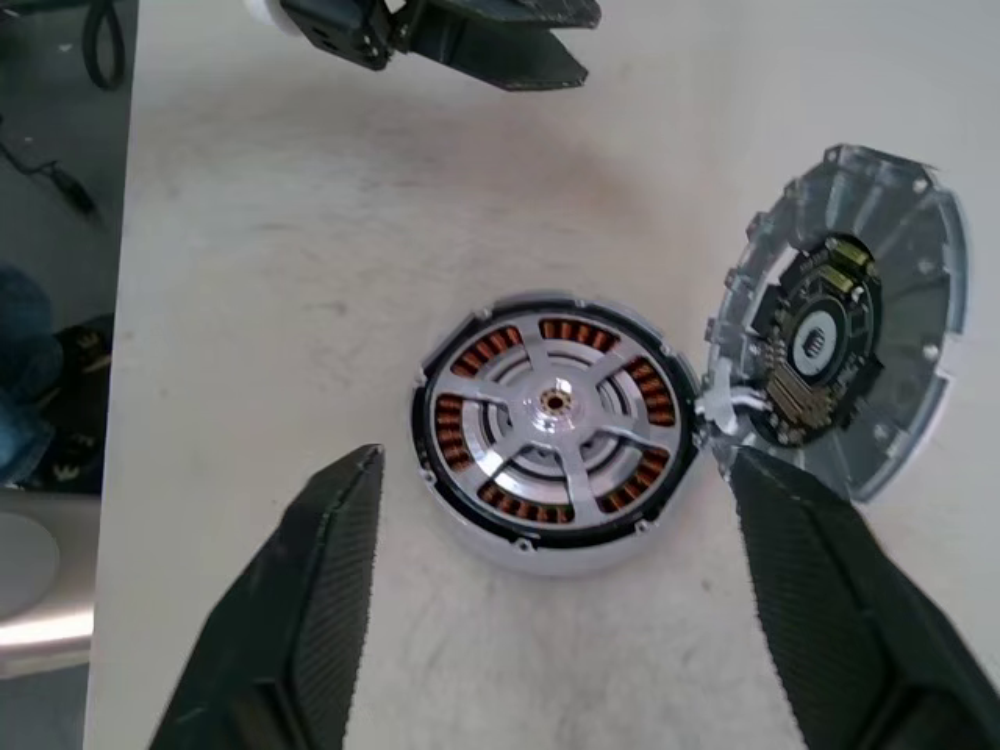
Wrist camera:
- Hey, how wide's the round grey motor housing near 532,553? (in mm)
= 86
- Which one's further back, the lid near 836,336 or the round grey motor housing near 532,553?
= round grey motor housing
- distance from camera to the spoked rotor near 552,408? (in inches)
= 7
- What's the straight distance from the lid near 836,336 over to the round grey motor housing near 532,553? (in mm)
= 94
